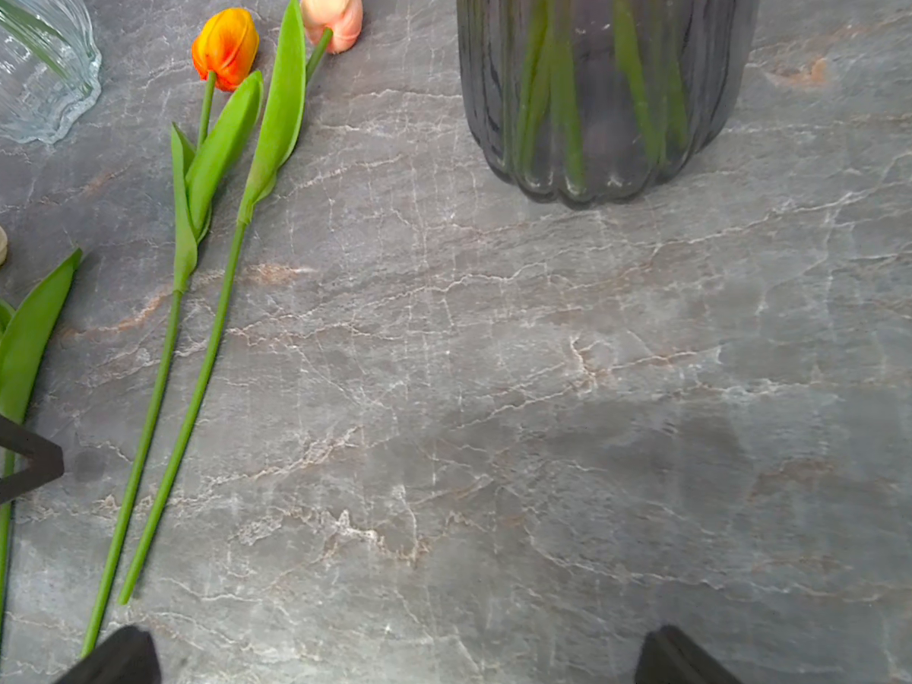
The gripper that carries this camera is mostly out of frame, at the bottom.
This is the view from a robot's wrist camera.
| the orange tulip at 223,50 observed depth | 11.5 in. |
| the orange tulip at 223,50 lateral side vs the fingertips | Left. |
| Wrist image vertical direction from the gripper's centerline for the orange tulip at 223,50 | Up. |
